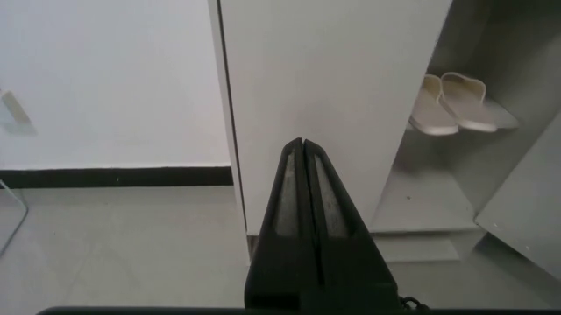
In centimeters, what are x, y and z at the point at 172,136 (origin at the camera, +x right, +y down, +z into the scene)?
(-25.0, -5.7, 67.4)

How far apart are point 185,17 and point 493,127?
0.525 meters

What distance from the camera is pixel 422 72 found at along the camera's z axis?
1.037 feet

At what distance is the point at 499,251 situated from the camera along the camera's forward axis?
64.3 centimetres

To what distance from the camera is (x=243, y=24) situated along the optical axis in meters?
0.269

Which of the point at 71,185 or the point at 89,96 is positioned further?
the point at 71,185

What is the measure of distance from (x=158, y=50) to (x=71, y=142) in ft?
1.113

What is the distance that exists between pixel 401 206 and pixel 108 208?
0.688 metres

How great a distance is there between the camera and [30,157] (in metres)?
0.701

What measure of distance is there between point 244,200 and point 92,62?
415mm

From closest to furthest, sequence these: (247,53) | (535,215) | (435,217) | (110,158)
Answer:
1. (247,53)
2. (535,215)
3. (435,217)
4. (110,158)

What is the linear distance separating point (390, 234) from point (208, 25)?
573 millimetres

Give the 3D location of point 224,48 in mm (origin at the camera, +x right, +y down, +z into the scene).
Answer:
(-54, -112, 284)

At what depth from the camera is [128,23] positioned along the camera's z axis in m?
0.507

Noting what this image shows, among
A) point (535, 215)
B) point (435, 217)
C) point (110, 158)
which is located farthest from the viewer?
point (110, 158)

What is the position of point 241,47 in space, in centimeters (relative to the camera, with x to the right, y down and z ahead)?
(-3.7, -11.2, 28.3)

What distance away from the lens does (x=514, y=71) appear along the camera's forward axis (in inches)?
18.26

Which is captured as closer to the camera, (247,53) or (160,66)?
(247,53)

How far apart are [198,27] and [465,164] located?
584 mm

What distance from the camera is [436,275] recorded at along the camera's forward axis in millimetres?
603

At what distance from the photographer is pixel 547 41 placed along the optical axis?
16.05 inches

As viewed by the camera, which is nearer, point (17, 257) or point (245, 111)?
point (245, 111)

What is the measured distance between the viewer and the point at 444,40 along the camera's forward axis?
0.548 meters
